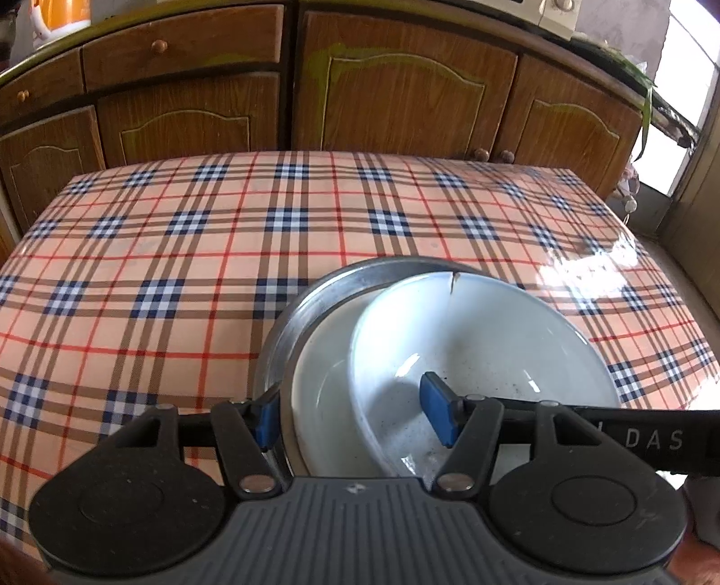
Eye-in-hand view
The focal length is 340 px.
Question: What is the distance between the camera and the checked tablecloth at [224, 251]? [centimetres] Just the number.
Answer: 27.3

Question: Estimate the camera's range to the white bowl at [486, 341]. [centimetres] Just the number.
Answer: 16.5

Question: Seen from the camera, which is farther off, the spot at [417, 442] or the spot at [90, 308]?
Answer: spot at [90, 308]

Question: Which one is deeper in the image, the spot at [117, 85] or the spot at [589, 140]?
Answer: spot at [589, 140]

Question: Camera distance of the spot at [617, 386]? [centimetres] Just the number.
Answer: 22.9

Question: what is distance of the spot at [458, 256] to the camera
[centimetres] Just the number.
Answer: 30.9

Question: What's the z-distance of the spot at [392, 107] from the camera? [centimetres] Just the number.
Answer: 50.1

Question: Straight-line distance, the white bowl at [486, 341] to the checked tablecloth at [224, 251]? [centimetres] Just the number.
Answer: 22.2

